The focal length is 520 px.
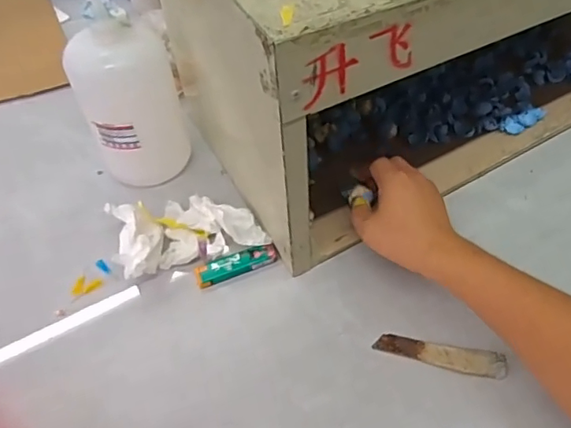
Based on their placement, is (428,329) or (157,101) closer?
(428,329)

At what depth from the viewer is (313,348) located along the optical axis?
0.494 m

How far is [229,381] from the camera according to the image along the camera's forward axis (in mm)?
494

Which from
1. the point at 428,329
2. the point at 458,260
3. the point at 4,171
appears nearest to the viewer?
the point at 458,260

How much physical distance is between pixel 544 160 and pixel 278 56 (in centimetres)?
42.8

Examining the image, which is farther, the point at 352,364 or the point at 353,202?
the point at 353,202

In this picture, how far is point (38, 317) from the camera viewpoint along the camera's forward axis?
53.9cm

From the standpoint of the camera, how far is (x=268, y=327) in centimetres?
51.7

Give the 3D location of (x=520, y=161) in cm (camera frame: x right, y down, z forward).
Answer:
(28.9, -6.3, 60.3)

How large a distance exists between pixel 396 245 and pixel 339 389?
13.1 centimetres

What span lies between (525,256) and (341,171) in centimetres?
23.1

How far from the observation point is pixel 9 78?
2.460ft

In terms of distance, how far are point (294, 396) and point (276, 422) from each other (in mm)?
24

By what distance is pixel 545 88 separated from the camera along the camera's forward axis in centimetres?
67.0

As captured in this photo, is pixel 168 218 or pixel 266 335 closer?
pixel 266 335

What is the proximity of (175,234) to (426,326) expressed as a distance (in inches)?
10.55

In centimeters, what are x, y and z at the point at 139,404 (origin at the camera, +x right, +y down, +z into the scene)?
(-11.6, 15.6, 49.1)

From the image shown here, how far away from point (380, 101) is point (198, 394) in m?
0.388

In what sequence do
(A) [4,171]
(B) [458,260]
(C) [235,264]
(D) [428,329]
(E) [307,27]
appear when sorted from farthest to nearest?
1. (A) [4,171]
2. (C) [235,264]
3. (D) [428,329]
4. (B) [458,260]
5. (E) [307,27]

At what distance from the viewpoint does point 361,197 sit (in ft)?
1.788

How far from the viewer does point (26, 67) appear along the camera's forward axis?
756mm

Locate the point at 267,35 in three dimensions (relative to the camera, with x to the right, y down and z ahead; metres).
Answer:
(-0.011, -0.115, 0.331)

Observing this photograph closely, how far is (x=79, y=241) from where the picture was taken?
1.901ft
